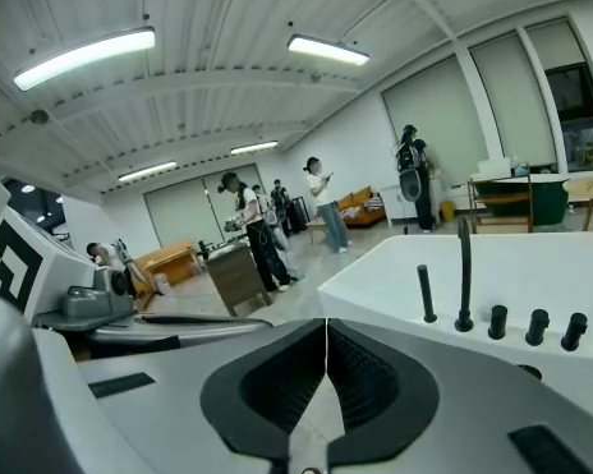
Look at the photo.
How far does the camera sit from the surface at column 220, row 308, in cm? 245.1 centimeters
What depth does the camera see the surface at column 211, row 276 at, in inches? 71.5 inches
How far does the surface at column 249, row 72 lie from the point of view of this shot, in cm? 195.5 centimeters
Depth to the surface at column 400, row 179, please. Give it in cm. 234.2 centimeters
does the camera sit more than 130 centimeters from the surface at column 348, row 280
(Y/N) N
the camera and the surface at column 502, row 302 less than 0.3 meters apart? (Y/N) N
